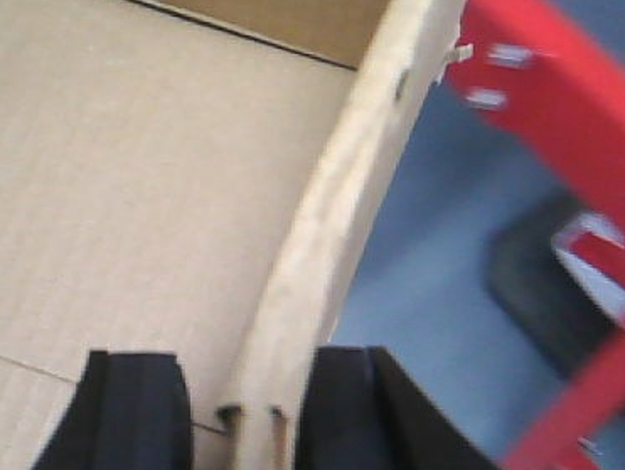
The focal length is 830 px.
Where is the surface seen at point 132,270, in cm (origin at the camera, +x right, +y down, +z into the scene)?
(-6.2, 1.2, 28.4)

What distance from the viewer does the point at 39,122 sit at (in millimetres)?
302

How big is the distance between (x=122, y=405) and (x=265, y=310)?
0.064ft

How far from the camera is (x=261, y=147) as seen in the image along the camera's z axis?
0.304 metres

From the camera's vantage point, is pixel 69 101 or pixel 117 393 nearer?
pixel 117 393

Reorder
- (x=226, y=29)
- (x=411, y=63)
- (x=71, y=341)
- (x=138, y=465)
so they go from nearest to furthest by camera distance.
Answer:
(x=138, y=465)
(x=411, y=63)
(x=71, y=341)
(x=226, y=29)

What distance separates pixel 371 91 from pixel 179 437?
0.050 m

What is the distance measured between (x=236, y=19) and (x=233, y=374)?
0.789 ft

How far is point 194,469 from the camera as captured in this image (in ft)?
0.344

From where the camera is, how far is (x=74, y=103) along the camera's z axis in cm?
30.5

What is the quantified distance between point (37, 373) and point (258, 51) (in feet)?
0.471

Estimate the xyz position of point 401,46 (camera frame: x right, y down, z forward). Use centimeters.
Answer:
(1.2, -2.5, 11.2)

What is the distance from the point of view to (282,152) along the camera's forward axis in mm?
304

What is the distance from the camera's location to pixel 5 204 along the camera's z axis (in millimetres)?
290

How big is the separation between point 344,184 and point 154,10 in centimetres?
23.9

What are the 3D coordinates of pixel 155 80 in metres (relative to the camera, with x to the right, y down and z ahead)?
(-0.059, -0.059, 0.311)

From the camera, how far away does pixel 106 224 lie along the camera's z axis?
290mm

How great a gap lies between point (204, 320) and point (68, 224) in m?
0.061

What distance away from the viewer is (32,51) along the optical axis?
31.0cm

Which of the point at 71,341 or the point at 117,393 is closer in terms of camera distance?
the point at 117,393

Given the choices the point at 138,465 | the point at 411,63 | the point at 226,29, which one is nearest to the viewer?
the point at 138,465

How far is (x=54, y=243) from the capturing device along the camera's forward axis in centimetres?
28.6
